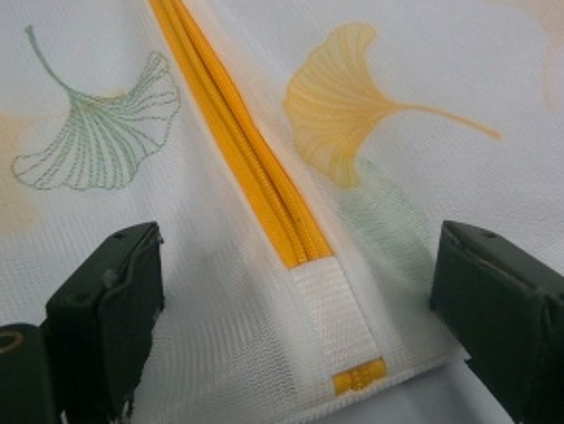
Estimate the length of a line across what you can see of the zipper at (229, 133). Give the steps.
Real span ~ 1.0 cm
Endpoints: (216, 141), (252, 120)
Apparent span = sqrt((252 - 216)**2 + (141 - 120)**2) = 42 px
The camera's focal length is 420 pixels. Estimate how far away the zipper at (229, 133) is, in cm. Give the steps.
Distance from the camera = focal length * real span / apparent span = 420 * 1.0 / 42 = 10.0 cm
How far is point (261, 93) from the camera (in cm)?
10.9
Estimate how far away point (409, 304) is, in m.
0.088
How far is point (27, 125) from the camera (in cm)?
10.6
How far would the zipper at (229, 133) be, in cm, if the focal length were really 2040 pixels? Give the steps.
Distance from the camera = focal length * real span / apparent span = 2040 * 1.0 / 42 = 48.6 cm
